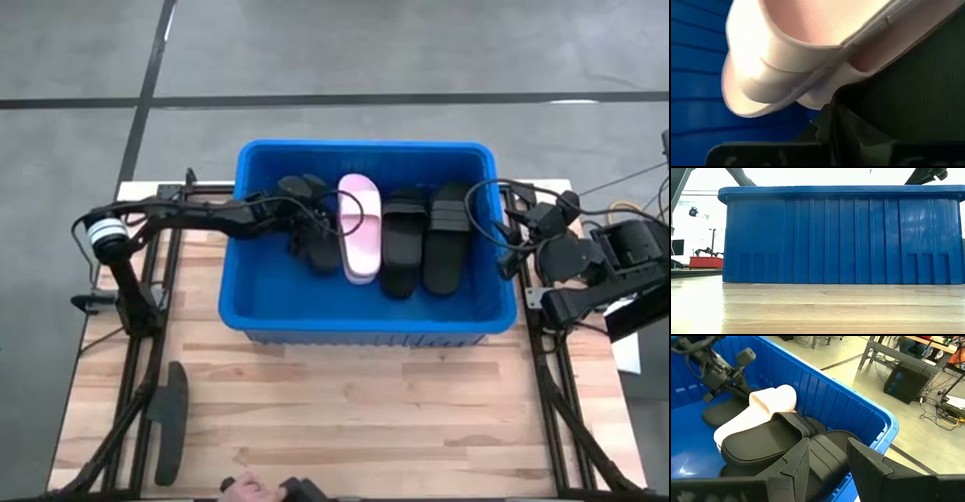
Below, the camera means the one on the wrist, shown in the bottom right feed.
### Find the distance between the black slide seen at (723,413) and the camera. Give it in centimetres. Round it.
43

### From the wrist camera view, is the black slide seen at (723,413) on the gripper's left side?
Yes.

